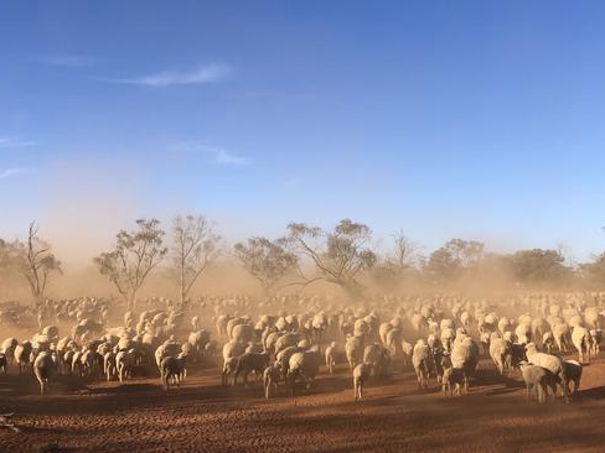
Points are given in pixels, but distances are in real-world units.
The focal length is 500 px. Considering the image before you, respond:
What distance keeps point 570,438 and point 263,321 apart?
1956 centimetres

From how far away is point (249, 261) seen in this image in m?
72.6

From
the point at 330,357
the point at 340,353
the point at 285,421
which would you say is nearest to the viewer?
the point at 285,421

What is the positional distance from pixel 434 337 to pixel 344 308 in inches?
774

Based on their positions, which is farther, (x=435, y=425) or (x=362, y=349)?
(x=362, y=349)

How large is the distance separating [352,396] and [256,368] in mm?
4055

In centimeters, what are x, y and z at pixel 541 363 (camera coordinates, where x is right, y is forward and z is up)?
(812, 1747, -469)

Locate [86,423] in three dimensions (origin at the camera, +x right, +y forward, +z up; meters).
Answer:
(-6.48, 14.45, -5.93)

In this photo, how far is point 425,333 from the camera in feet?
104

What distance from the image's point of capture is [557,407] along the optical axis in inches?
632

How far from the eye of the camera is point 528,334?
83.8 ft

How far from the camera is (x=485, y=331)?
2823 cm

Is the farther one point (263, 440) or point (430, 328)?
point (430, 328)

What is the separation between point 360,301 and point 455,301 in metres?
10.3

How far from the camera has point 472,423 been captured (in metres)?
14.8

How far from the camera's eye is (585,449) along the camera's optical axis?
509 inches

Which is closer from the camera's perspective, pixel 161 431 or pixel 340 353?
pixel 161 431

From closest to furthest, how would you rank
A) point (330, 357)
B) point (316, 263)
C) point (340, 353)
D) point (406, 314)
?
point (330, 357) < point (340, 353) < point (406, 314) < point (316, 263)

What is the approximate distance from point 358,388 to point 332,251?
43853 millimetres

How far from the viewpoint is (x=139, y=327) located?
29.2m

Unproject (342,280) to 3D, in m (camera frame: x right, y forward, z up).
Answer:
(4.79, 60.08, -6.53)

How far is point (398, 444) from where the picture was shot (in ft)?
43.6

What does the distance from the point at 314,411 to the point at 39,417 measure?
28.3ft
